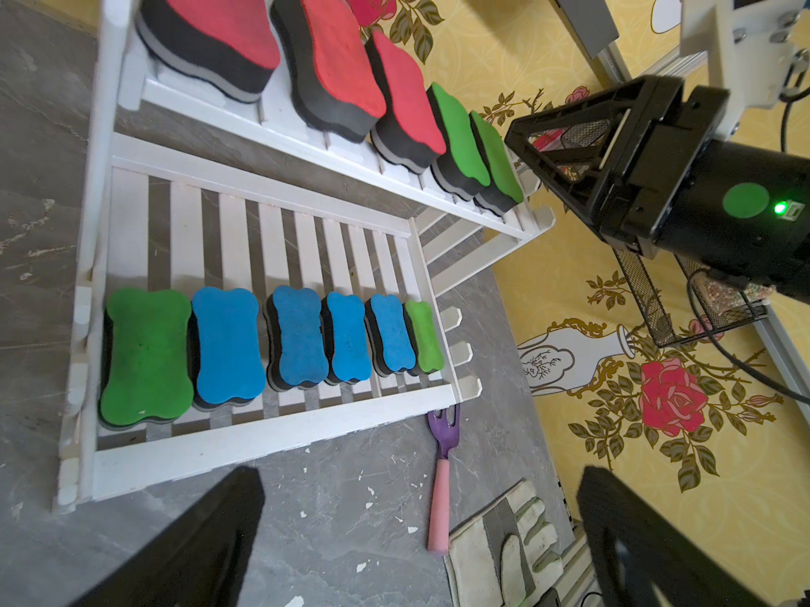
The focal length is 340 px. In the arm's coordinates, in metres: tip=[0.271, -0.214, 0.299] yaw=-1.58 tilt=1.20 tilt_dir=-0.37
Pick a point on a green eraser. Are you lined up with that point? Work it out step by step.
Green eraser: at (148, 390)
Going straight down, the gripper lands at: (171, 518)
Offset right in the image ~ -0.058 m
Offset up in the image ~ 0.048 m
Image right, in the arm's axes = (cos(yaw), sin(yaw)) = (cos(-1.58), sin(-1.58)) = (-0.009, -1.000)
Image up, in the arm's axes = (-sin(yaw), cos(yaw)) = (1.000, -0.009)
Move = offset right * image right + offset up * image up = -0.058 * (-0.009, -1.000) + 0.048 * (1.000, -0.009) = (0.049, 0.058) m
New position = tip + move = (0.271, -0.214) + (0.049, 0.058) = (0.320, -0.156) m
Distance to move = sqrt(0.049**2 + 0.058**2) = 0.076 m
Lined up (within 0.02 m)? 0.076 >= 0.02, so no
